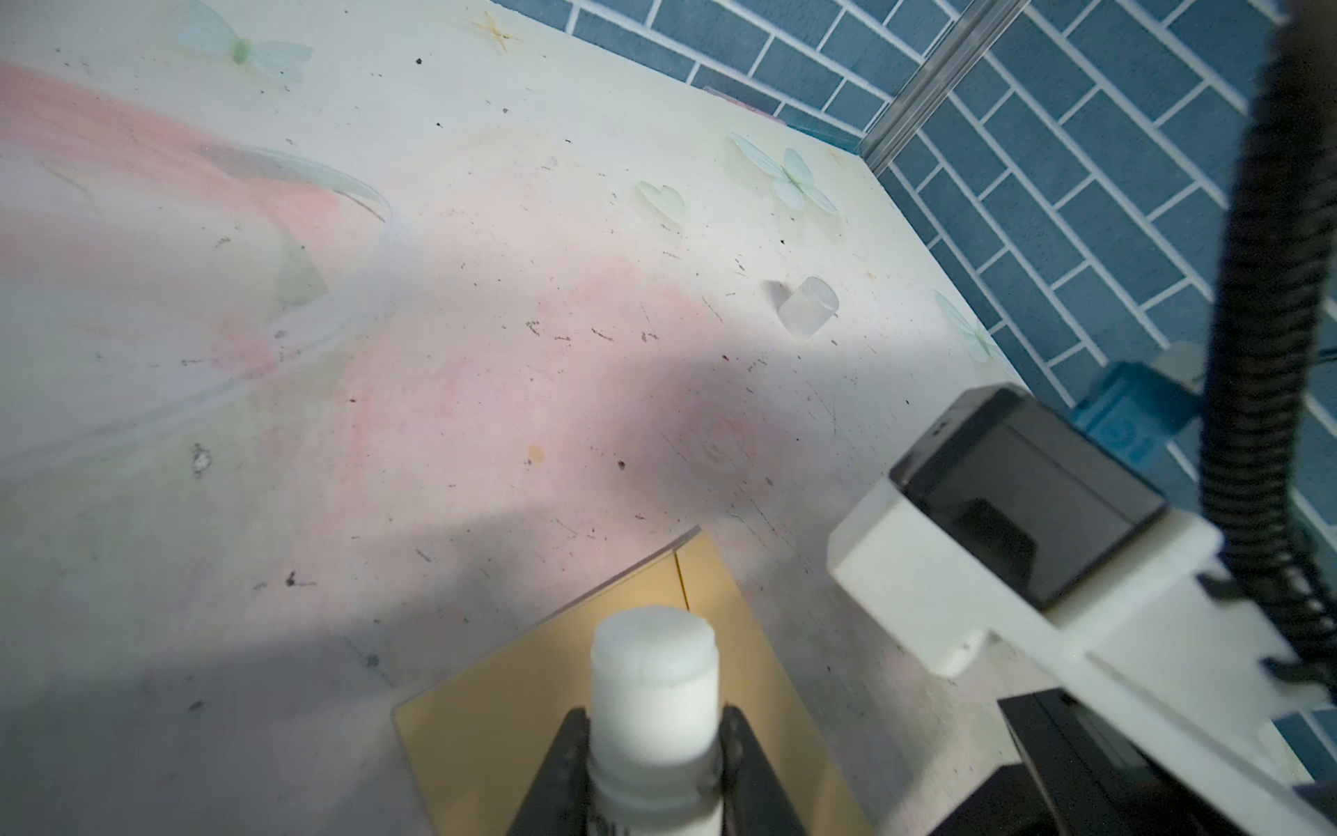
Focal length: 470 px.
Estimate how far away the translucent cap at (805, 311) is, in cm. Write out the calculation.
Actual span ≈ 3.6 cm
Edges: (788, 329), (830, 286)
Span in the image = √((830 - 788)² + (329 - 286)²) = 60 px
Distance from the camera = focal length × actual span / span in the image = 470 × 3.6 / 60 = 28.2 cm
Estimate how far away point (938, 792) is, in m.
0.178
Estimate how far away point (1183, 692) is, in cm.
7.7
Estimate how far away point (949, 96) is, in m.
0.536
